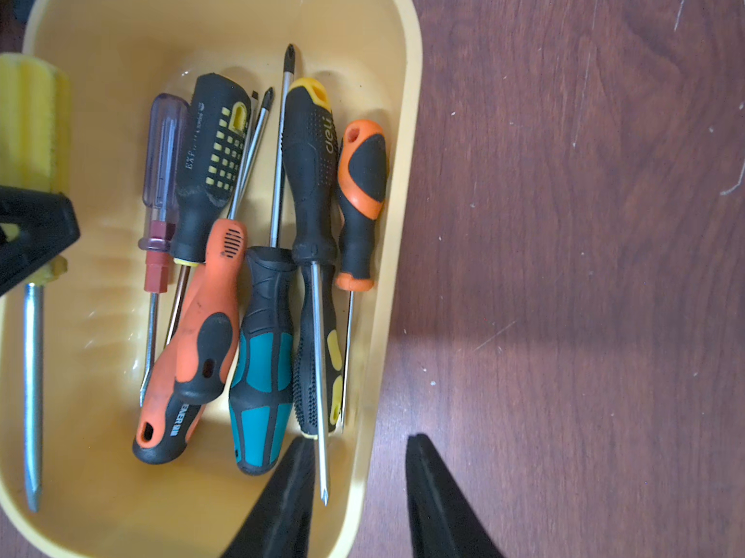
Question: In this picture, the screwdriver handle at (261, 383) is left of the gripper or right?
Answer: Left.

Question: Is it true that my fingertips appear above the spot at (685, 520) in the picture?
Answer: Yes.

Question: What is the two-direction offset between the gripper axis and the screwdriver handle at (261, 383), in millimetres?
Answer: The gripper should go 50 millimetres to the left and 25 millimetres down.

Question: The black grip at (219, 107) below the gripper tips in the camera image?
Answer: No.

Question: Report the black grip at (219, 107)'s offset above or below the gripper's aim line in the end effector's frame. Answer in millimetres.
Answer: The gripper's vertical error to the black grip at (219, 107), expressed in its own frame, is 84 millimetres up.

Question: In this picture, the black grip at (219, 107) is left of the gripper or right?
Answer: Left.

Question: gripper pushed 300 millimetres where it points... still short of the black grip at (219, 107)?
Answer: No.

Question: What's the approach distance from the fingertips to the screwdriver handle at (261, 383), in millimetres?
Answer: Looks like 53 millimetres.

